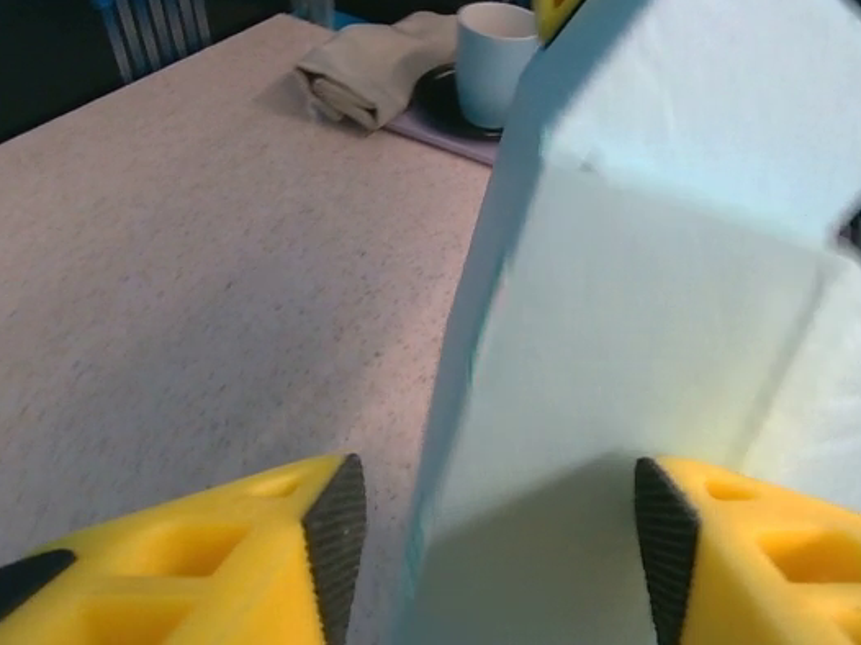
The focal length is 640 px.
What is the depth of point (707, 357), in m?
0.089
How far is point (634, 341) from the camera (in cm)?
8.9
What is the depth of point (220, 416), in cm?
39.4
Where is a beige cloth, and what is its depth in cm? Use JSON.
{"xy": [370, 69], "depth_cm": 65.3}
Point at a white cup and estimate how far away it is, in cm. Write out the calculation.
Location: (493, 59)
Opposite edges: (496, 2), (496, 130)
Span in the image = 130 - 2 = 128 px
True span ≈ 12.3 cm
Distance from the camera = focal length · true span / span in the image = 640 · 12.3 / 128 = 61.5 cm
